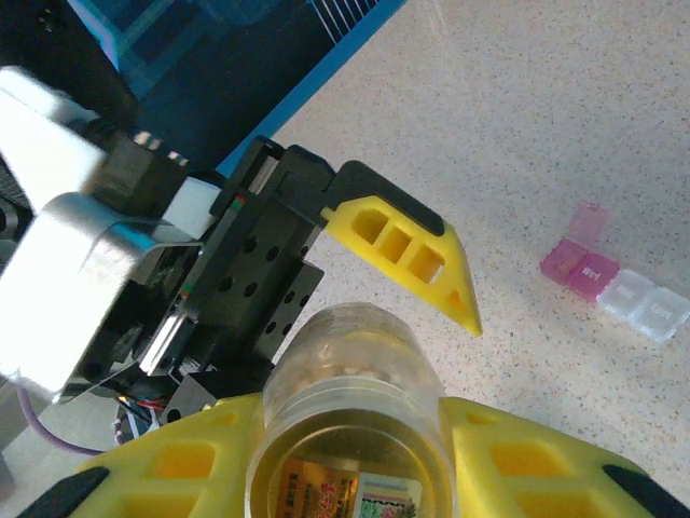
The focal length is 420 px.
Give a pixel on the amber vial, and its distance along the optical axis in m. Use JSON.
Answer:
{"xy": [350, 373], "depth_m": 0.091}

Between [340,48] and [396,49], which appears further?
[340,48]

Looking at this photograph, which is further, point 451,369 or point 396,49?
point 396,49

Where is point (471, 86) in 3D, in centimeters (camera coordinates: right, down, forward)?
(17.0, -24.0, 57.2)

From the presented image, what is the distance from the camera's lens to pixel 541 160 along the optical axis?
47.2cm

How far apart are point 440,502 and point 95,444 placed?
67.3 centimetres

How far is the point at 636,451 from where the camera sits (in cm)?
32.1

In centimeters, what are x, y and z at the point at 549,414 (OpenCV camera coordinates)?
(17.3, 12.9, 35.8)

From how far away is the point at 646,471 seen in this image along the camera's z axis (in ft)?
1.029

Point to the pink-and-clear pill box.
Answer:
(615, 286)

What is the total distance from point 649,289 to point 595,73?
11.32 inches

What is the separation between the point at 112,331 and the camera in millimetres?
110

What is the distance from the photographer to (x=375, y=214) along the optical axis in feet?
0.458

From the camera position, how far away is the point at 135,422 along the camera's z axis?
0.572 metres

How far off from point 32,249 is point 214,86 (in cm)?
70.2

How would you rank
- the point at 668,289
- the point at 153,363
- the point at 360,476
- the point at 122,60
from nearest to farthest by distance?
1. the point at 360,476
2. the point at 153,363
3. the point at 668,289
4. the point at 122,60

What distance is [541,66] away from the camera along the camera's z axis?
53.3cm

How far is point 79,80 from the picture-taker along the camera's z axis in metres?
0.146

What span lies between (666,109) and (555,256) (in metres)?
0.207
